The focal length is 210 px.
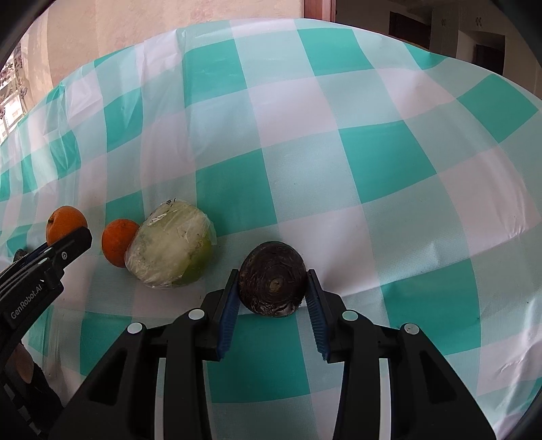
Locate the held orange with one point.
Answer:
(64, 223)

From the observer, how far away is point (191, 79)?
138 mm

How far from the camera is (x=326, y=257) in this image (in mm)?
128

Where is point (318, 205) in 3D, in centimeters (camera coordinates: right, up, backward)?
(2.9, 1.2, -13.3)

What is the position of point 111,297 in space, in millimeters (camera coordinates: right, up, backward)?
(-126, -57, -119)

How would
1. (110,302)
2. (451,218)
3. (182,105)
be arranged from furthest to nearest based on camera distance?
1. (182,105)
2. (110,302)
3. (451,218)

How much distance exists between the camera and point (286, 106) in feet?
0.46

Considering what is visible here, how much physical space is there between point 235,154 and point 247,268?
86mm

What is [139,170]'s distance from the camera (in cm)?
15.9

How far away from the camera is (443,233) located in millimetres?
84

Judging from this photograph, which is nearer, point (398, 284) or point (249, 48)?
point (398, 284)

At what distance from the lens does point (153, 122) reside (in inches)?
6.05

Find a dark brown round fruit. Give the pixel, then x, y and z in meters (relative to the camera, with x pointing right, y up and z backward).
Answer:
(271, 279), at (-0.001, -0.029, -0.107)

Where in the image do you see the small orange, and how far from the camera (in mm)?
(117, 242), 119 mm

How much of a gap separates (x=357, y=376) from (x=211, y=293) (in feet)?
0.25

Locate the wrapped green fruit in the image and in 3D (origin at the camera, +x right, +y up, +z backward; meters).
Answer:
(169, 248), at (-0.060, -0.014, -0.111)

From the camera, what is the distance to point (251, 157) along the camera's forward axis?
145 mm

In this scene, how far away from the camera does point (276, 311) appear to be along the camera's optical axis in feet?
0.34

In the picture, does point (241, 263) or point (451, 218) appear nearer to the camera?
point (451, 218)

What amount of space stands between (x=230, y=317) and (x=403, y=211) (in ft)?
0.36

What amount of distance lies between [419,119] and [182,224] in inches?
7.17
